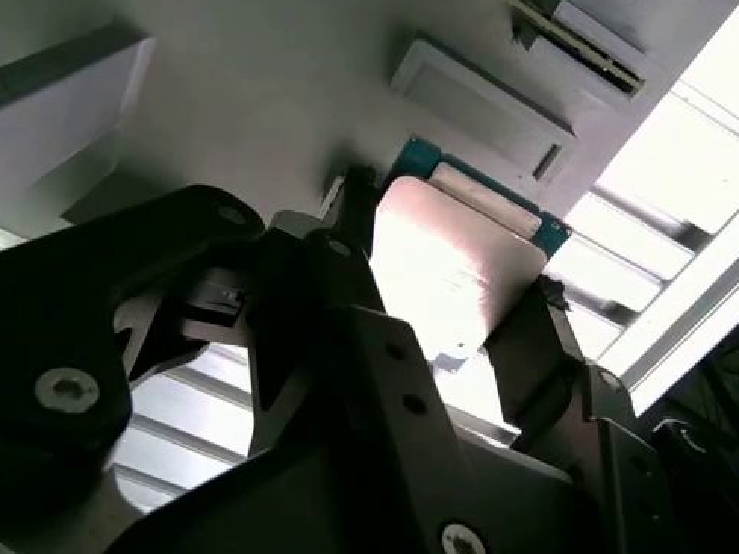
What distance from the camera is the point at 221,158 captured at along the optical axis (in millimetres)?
205

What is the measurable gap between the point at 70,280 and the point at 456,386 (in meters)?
0.200

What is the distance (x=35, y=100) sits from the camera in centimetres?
13.9

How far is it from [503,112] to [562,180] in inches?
1.44

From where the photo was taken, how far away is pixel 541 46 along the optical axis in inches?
6.08

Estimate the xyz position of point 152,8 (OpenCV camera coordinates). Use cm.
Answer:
(-6.4, -8.0, 18.2)

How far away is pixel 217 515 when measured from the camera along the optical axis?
0.061 m

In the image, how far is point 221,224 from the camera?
10.5 centimetres

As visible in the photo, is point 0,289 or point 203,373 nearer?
point 0,289

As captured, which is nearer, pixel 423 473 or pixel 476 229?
pixel 423 473

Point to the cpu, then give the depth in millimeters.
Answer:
(453, 258), 141 millimeters

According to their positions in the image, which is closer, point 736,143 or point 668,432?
point 668,432

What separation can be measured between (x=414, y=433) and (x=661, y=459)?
57mm

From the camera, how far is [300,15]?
179 mm

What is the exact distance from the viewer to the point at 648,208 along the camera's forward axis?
0.208 metres

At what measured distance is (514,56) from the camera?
17.8cm

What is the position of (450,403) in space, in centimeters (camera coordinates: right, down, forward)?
(3.6, 5.6, 26.4)

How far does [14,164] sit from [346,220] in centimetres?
8.1
